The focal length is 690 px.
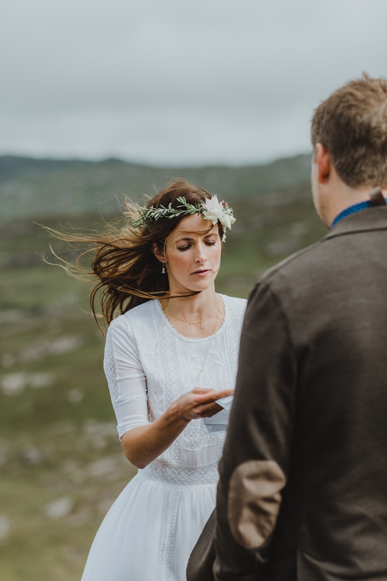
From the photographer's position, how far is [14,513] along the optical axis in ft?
97.1

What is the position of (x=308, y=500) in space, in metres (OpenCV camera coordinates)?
(0.45, 0.82, 2.68)

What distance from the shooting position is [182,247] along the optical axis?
5281 mm

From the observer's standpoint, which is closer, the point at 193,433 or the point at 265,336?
the point at 265,336

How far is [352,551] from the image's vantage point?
262 centimetres

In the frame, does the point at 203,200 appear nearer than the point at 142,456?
No

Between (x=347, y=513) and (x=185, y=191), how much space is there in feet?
11.0

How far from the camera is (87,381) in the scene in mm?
52656

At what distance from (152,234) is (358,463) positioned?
3260 millimetres

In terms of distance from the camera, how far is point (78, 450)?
130 feet

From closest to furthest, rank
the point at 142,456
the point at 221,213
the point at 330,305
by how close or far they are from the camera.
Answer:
1. the point at 330,305
2. the point at 142,456
3. the point at 221,213

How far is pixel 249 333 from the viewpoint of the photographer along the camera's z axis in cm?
265

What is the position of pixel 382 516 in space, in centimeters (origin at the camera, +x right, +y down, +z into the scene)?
(73, 87, 266)

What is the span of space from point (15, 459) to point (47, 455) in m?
1.71

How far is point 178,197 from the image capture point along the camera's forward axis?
5.35 meters

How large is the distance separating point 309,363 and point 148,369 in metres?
2.48

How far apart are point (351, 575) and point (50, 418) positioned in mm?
46205

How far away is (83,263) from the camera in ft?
177

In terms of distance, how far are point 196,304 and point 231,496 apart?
2.76 metres

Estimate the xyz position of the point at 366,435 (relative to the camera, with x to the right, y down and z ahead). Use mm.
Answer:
(647, 541, 2580)

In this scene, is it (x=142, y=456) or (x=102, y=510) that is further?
(x=102, y=510)

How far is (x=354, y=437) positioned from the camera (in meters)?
2.58

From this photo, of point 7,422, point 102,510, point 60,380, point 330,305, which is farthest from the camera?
point 60,380
